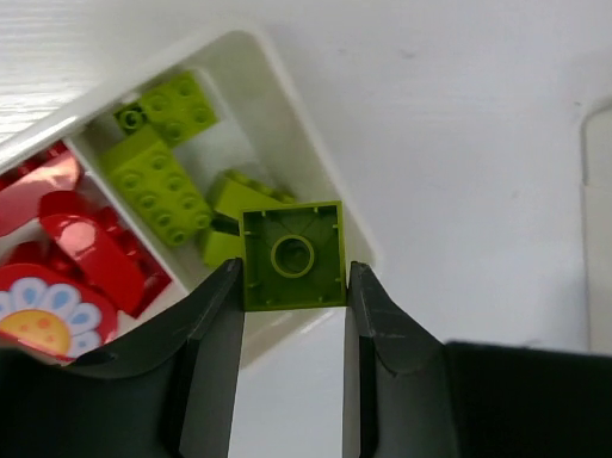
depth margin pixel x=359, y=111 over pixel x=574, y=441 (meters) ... 0.28
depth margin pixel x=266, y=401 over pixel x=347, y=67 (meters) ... 0.05
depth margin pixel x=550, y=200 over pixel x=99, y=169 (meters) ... 0.18
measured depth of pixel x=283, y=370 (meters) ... 0.35
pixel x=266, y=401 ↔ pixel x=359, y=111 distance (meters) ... 0.22
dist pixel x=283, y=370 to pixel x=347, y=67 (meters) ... 0.22
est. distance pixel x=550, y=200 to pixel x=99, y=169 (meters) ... 0.35
